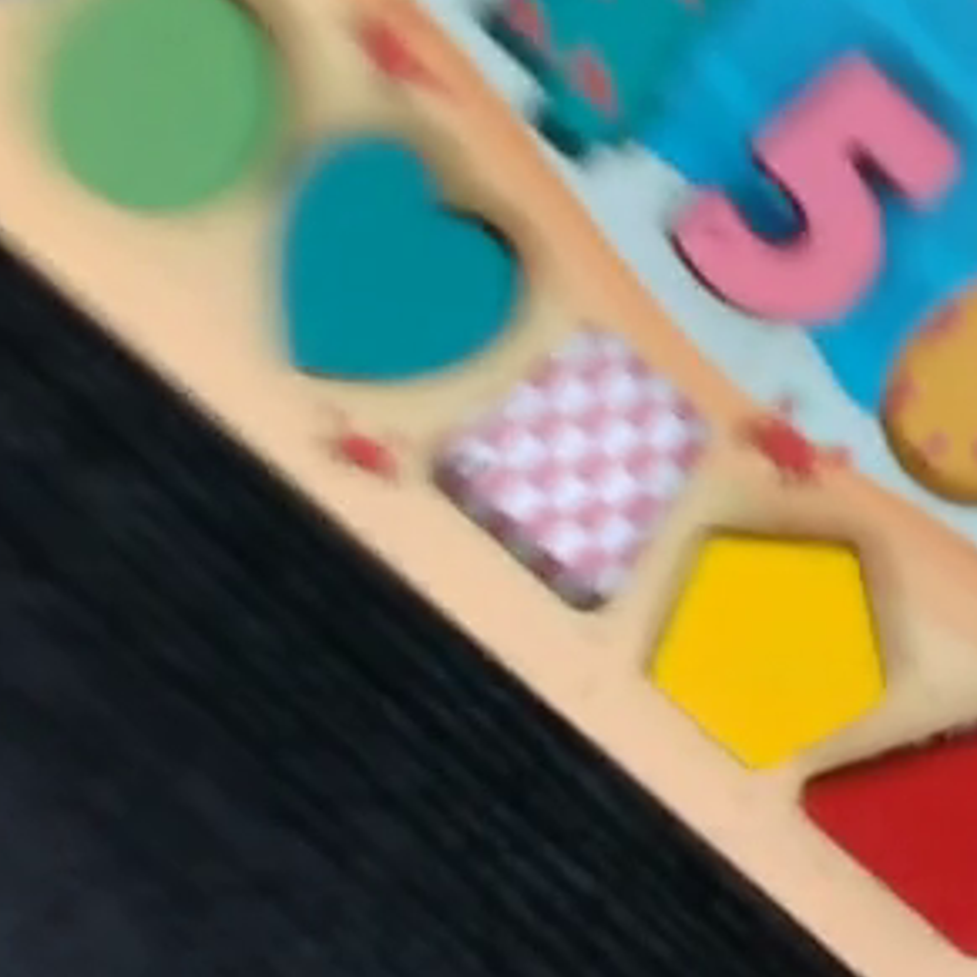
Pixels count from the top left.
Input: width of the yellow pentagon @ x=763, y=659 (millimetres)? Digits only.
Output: 34
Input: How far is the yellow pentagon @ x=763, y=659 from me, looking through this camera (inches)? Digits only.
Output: 12.1
